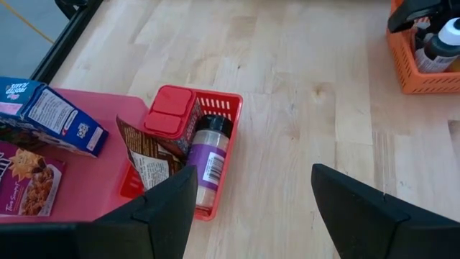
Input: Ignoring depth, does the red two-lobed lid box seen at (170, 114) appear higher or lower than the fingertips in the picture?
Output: Higher.
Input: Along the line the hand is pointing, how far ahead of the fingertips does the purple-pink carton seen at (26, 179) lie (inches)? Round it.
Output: About 6 in.
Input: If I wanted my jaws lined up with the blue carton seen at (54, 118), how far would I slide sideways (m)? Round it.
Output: 0.21 m left.
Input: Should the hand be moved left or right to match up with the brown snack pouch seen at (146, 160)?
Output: Left.
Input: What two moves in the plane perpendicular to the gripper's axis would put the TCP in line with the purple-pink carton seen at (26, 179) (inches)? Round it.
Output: 10 in left, then 4 in down.
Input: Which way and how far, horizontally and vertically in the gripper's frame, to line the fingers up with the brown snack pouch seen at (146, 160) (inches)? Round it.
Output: 4 in left, then 2 in down.
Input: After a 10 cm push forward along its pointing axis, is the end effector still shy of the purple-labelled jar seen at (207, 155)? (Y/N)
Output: Y.
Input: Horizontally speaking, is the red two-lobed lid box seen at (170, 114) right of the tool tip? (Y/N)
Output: N.
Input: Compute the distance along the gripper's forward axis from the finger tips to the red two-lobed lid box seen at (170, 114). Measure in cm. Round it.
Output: About 15 cm.
